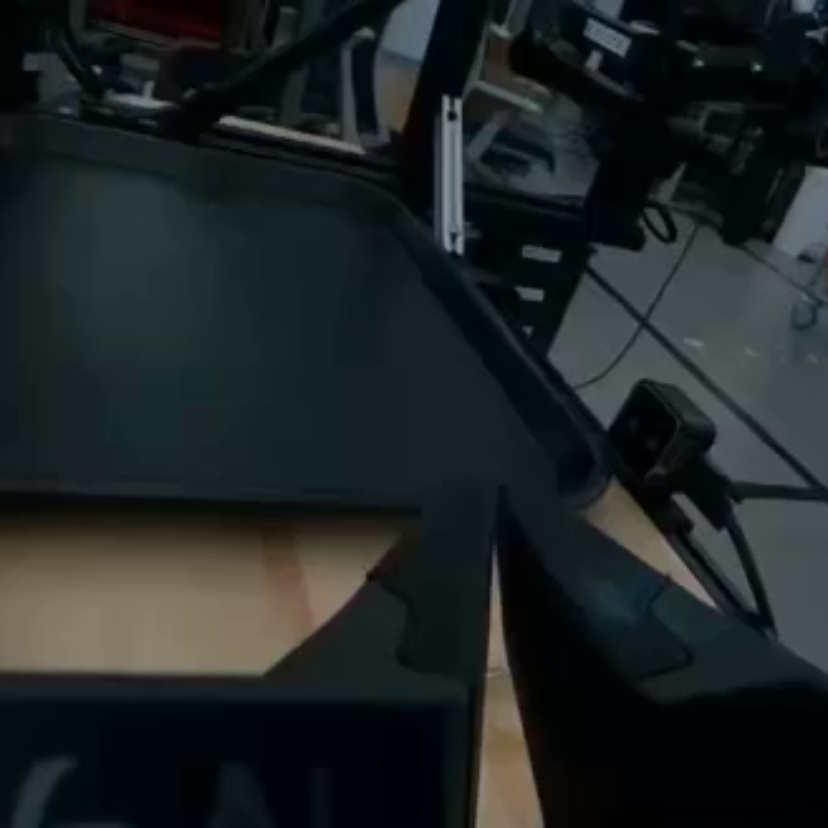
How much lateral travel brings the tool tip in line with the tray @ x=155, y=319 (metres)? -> Left: 0.161 m
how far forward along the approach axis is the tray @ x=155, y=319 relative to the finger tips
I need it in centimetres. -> Approximately 33.5 cm
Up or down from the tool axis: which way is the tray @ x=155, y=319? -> Down
